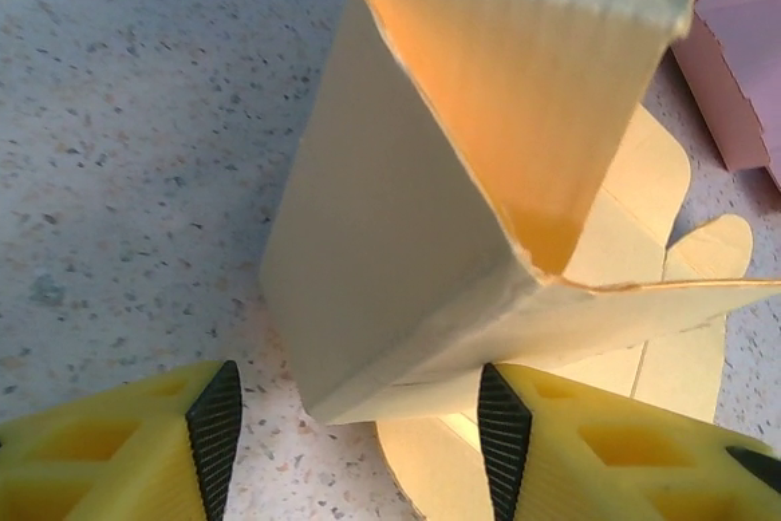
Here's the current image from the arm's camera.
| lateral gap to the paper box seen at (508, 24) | Right: 0.7 in. |
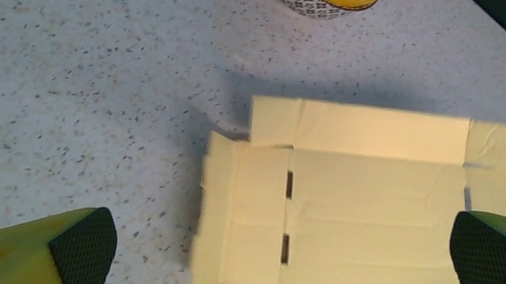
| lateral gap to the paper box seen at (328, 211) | Right: 1.4 in. |
